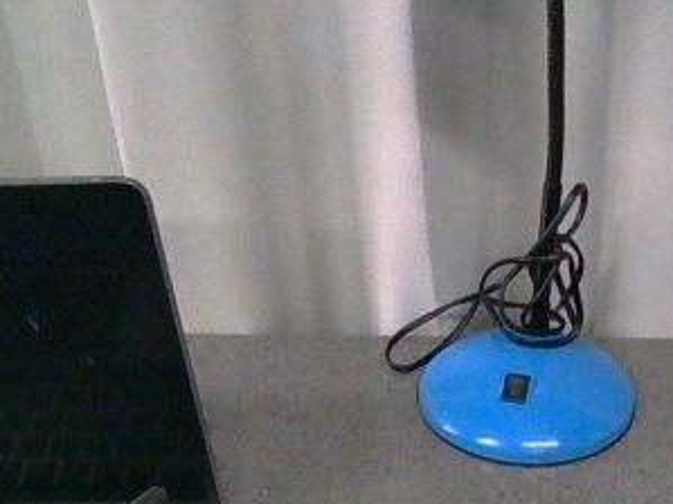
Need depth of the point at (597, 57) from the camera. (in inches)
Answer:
The camera is 21.7 in from the point at (597, 57).
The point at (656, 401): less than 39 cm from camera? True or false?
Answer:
false
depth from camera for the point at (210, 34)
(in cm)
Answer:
Maybe 58.4 cm.
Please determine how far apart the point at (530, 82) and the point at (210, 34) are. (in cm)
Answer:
About 20.5 cm.
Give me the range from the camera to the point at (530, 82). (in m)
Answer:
0.582 m from the camera.
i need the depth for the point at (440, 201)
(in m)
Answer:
Somewhere near 0.609 m.
